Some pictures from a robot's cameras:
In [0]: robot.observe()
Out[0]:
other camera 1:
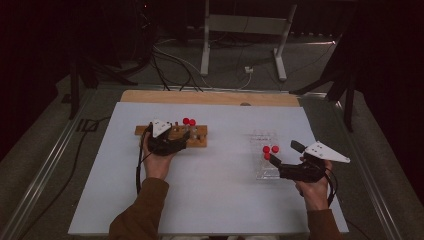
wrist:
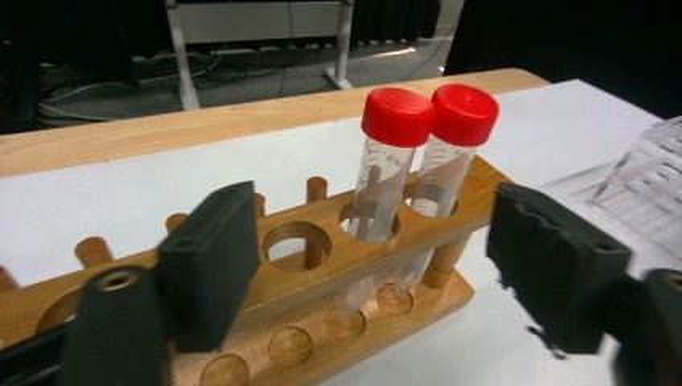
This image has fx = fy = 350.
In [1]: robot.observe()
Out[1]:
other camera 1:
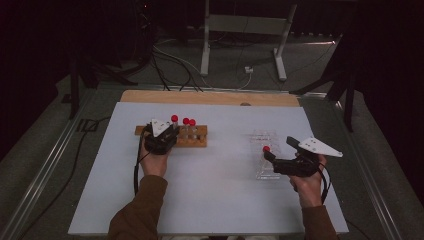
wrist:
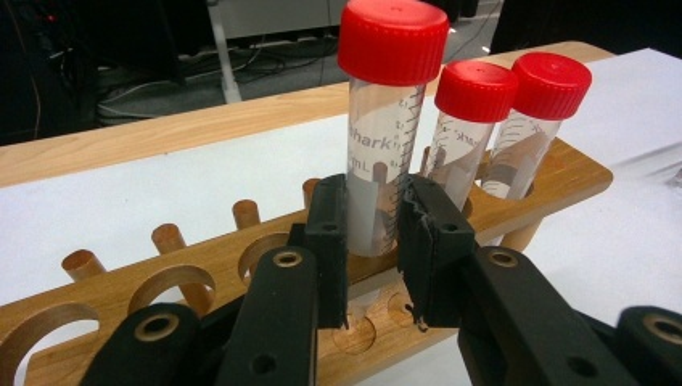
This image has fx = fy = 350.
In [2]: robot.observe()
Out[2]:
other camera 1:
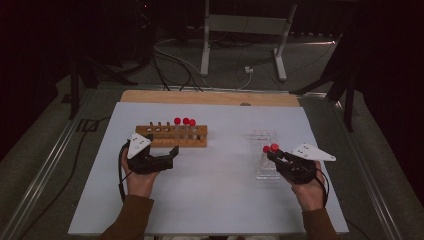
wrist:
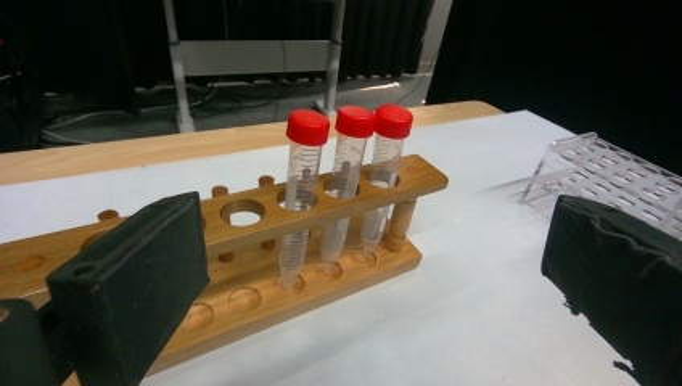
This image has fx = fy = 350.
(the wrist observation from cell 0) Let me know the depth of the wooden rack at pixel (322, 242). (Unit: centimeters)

Approximately 12.7 centimeters.

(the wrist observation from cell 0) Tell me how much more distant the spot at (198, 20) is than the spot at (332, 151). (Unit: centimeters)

Depth difference is 110.7 centimeters.

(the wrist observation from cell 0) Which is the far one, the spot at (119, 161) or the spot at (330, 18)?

The farther one is the spot at (330, 18).

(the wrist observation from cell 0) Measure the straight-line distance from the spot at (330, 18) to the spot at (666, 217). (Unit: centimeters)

About 162.7 centimeters apart.

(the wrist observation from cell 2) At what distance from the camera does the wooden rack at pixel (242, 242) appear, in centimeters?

17.0 centimeters or so.

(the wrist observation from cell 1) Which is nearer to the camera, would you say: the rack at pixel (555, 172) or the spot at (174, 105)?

The rack at pixel (555, 172) is closer to the camera.

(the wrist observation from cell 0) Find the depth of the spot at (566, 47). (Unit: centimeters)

105.2 centimeters, roughly.

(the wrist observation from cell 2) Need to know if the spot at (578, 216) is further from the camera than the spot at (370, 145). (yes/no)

No.

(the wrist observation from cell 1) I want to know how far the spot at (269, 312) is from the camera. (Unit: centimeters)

Approximately 5.6 centimeters.

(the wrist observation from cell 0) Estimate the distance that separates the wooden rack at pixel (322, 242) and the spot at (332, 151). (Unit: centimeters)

19.1 centimeters

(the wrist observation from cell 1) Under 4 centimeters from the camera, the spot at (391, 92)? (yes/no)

No.

